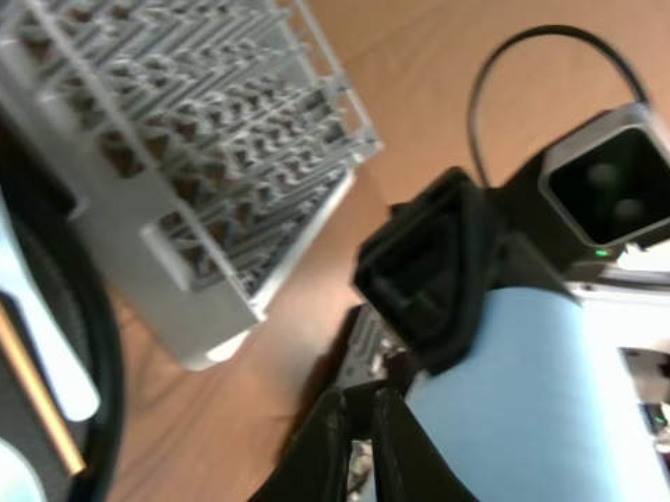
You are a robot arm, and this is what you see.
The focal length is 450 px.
| true distance the chopstick located at [25, 377] to the pale-blue utensil located at [31, 314] (m) | 0.042 |
| farther target (the point at [130, 451], the point at [609, 407]) | point at [130, 451] |
| camera range to the point at [631, 99] (m) | 0.764 |
| camera proximity the point at [232, 38] vs the chopstick located at [25, 377] | chopstick located at [25, 377] |
| range to the pale-blue utensil located at [31, 314] (m) | 0.312 |
| Euclidean the point at [631, 293]–the point at [232, 38] (m) | 0.574 |
| depth order the point at [533, 452] vs the point at [550, 67] - farther | point at [550, 67] |
